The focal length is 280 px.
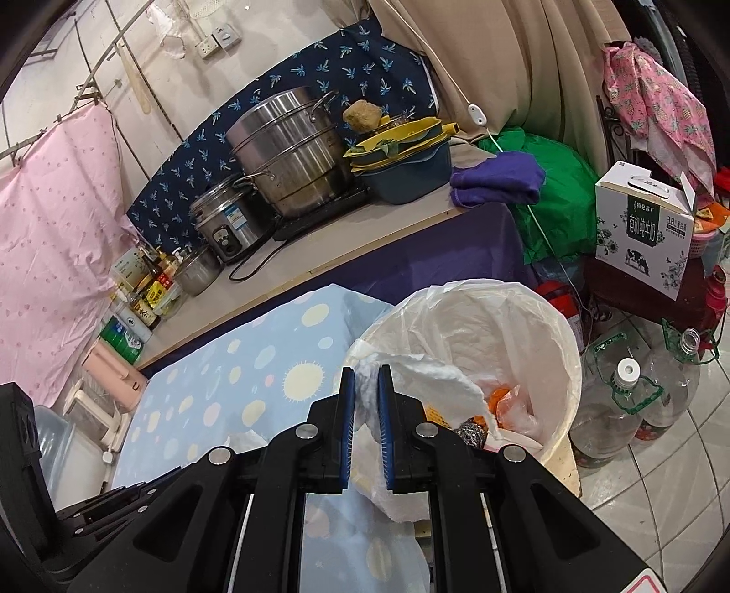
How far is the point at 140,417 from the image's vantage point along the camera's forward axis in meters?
0.511

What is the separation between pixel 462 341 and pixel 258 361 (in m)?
0.322

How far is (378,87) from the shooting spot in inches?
28.03

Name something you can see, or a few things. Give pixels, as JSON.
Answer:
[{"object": "steel scrubber", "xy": [472, 431]}]

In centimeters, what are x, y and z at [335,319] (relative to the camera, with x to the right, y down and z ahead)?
(-5.1, 2.0, 44.8)

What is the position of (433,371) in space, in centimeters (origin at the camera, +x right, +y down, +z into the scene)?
(3.5, 3.4, 14.5)

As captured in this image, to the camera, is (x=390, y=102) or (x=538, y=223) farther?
(x=390, y=102)

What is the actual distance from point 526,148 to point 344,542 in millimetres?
951

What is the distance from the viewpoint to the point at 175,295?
0.869 meters

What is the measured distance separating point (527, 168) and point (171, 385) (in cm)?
89.3

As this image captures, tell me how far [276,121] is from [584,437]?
111.0cm

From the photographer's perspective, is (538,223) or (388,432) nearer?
(388,432)

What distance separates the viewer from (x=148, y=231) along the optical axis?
1048 mm

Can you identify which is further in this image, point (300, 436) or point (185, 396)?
point (185, 396)

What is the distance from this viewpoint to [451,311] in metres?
0.332

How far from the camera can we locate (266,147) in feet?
1.903

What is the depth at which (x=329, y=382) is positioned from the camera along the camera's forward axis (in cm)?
35.4

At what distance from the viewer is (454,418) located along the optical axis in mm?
136
